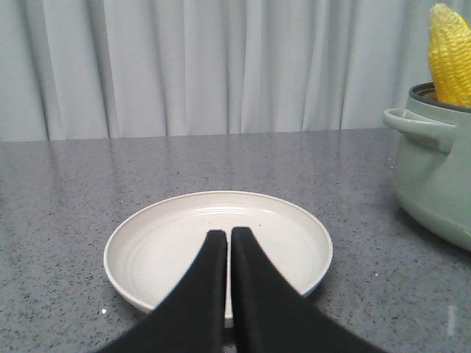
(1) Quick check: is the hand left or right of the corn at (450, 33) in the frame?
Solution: Left.
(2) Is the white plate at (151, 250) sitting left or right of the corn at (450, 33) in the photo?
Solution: Left.
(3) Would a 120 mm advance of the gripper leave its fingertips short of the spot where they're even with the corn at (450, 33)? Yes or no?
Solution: Yes.
